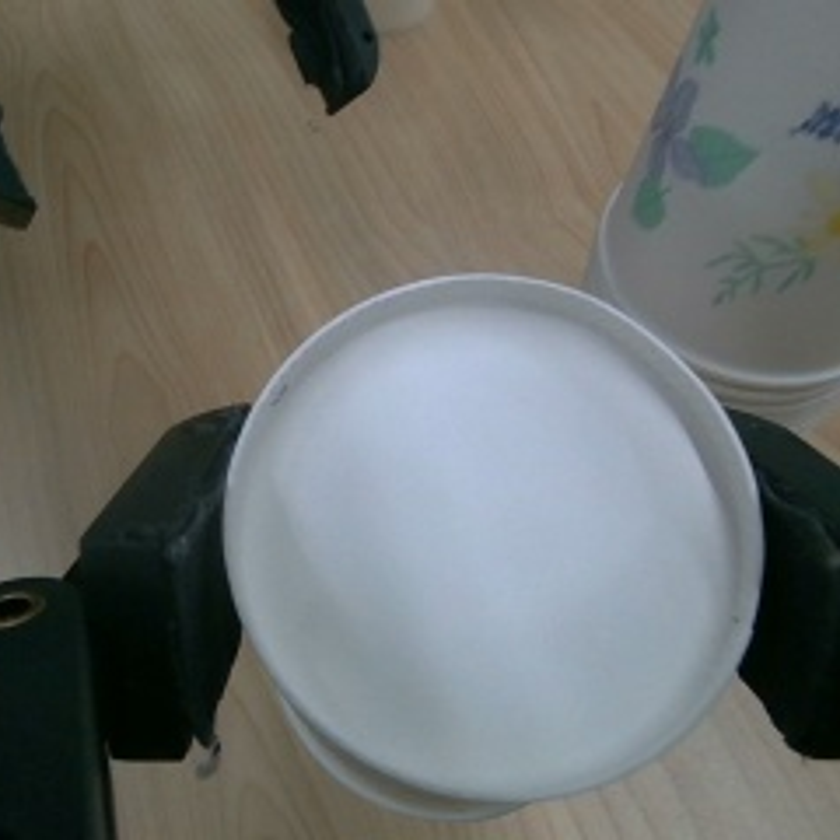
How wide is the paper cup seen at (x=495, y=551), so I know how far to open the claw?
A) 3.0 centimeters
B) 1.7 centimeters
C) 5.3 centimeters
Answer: C
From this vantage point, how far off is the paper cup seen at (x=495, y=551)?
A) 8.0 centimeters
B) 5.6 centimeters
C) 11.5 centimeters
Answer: A
